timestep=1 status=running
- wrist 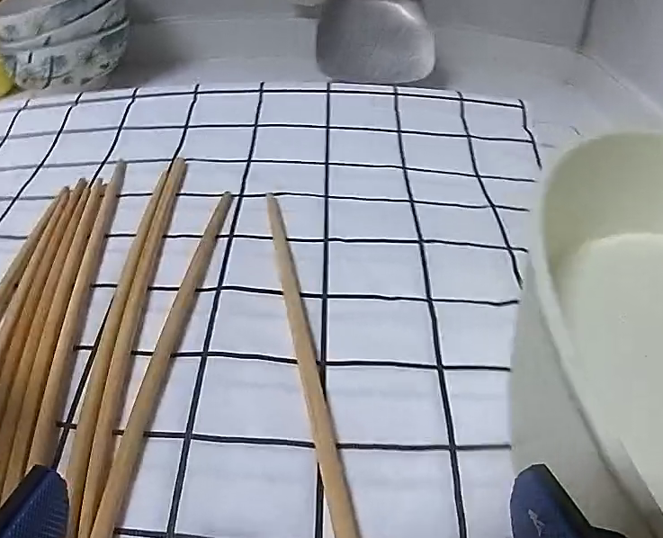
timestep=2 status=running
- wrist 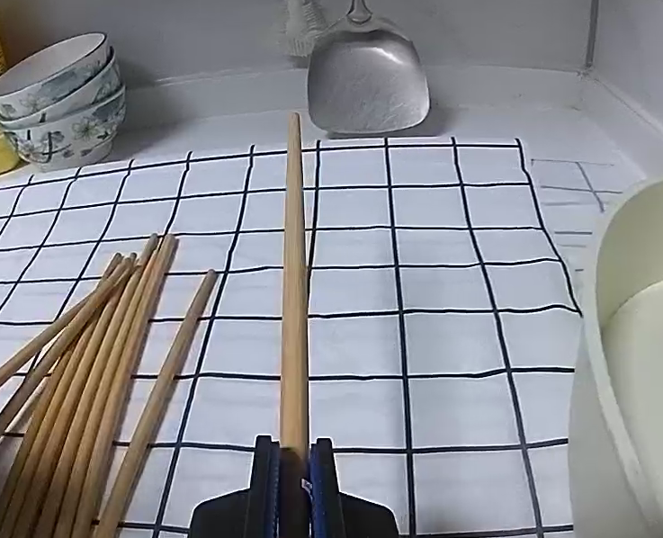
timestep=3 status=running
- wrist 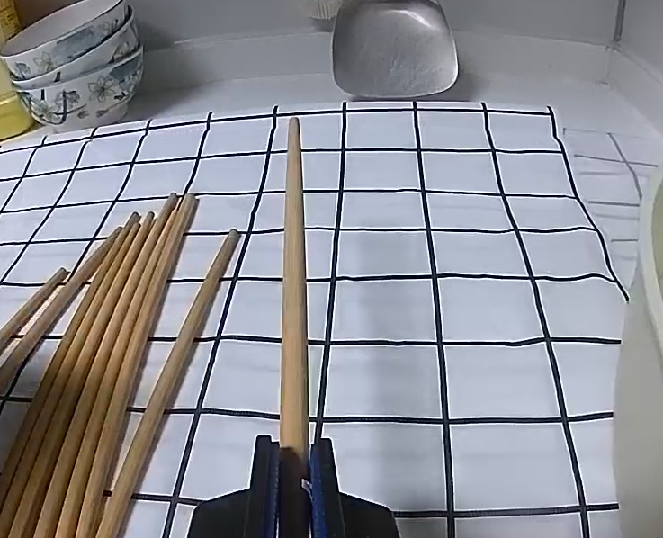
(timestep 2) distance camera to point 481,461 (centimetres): 20
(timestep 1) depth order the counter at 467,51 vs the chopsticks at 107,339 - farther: counter
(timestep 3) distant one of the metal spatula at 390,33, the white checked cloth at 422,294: metal spatula
